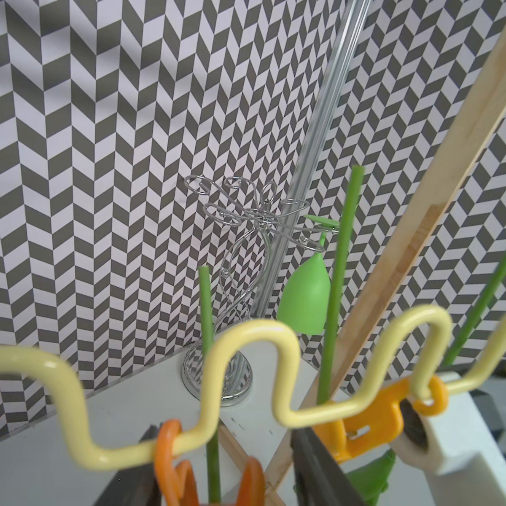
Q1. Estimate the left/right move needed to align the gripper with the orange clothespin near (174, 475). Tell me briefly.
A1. 1.1 centimeters to the left, more or less.

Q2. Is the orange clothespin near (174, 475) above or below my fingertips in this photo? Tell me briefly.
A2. In the photo, the orange clothespin near (174, 475) is below the fingertips.

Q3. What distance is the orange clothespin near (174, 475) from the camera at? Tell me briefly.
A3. Its depth is about 7.3 centimeters.

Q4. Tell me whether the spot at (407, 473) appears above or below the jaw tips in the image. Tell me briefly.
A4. The spot at (407, 473) appears below the jaw tips in the image.

